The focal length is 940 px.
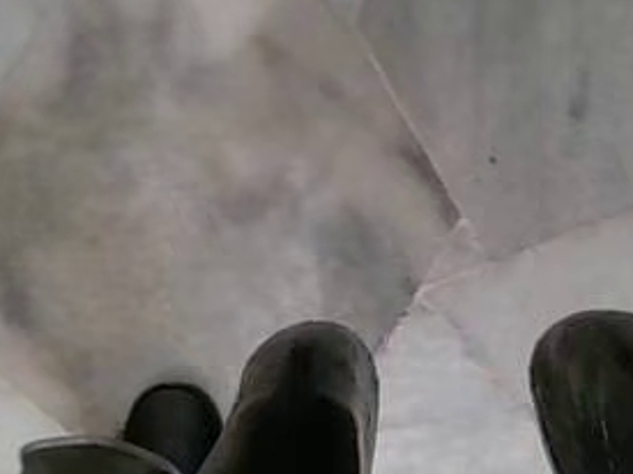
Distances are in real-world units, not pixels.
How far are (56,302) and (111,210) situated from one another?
2.89 inches

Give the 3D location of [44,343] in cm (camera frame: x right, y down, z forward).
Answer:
(-18.5, 7.4, 63.0)

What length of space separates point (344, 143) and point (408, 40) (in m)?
0.089

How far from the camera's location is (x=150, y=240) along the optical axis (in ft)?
2.109

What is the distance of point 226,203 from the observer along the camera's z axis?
650mm

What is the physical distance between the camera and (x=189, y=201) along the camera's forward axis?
648 millimetres

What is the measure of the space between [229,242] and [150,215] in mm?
57

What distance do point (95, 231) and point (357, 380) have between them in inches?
22.52

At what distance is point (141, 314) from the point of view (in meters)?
0.638

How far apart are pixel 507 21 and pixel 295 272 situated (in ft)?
0.781

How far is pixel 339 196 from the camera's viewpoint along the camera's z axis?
658 millimetres

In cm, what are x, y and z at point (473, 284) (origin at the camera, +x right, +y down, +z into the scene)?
(11.2, 3.5, 66.1)

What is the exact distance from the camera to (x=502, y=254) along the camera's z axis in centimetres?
66.5

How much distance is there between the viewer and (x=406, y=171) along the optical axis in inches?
26.13

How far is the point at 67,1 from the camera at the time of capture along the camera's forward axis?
0.651 metres

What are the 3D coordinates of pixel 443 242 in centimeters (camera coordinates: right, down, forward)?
(9.0, 0.5, 66.2)

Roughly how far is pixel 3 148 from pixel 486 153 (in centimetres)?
33.8

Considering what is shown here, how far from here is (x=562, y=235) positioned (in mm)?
671
